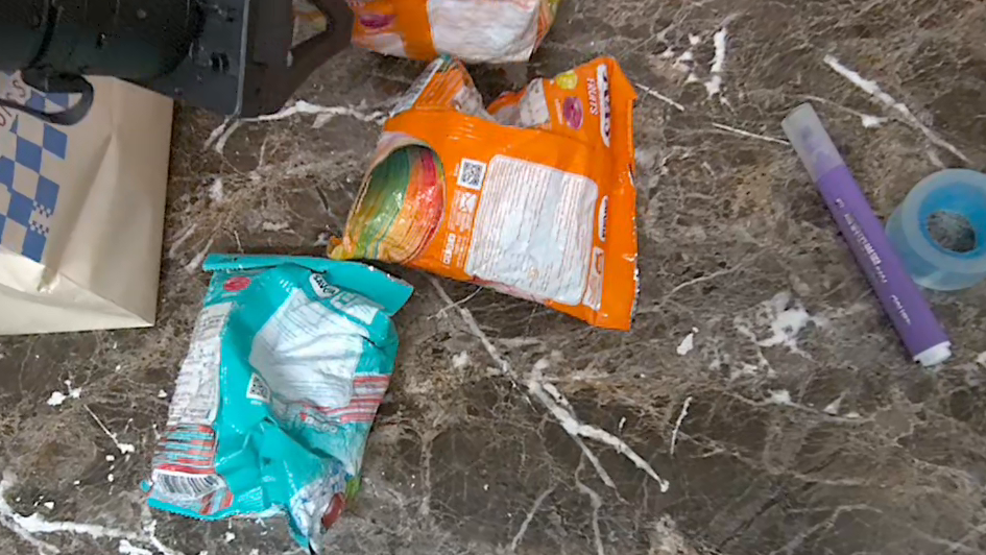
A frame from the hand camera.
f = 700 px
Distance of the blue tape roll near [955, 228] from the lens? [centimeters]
33.0 cm.
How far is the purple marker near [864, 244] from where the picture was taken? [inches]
13.1 in.
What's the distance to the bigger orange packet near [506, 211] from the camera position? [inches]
13.2 in.
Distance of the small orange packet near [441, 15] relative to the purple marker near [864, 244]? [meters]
0.232 m.
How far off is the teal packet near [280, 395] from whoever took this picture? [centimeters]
33.4 cm.
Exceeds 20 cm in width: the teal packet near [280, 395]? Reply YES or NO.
NO.
